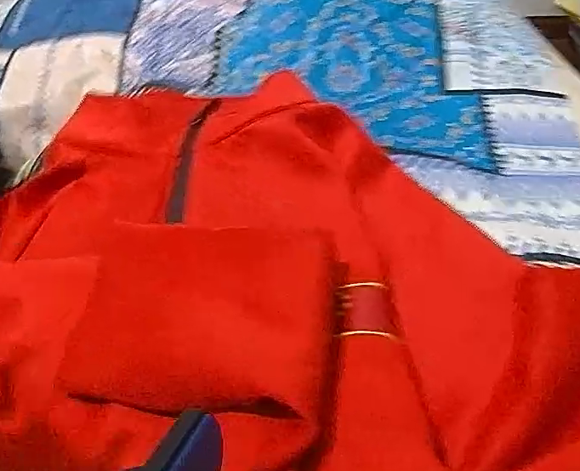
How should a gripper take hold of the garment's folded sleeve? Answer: Pinch the fabric gently at an edge of the fold and lift it slowly so it doesn't bunch up.
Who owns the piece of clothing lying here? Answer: The photo can't show who owns it, so I can't tell.
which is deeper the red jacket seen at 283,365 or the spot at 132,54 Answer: The spot at 132,54
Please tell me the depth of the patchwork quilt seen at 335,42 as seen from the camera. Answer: 486 mm
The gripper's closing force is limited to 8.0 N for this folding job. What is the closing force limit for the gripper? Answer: 8.0 N
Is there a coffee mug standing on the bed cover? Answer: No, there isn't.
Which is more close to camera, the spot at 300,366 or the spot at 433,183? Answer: The spot at 300,366
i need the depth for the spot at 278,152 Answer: 346 mm
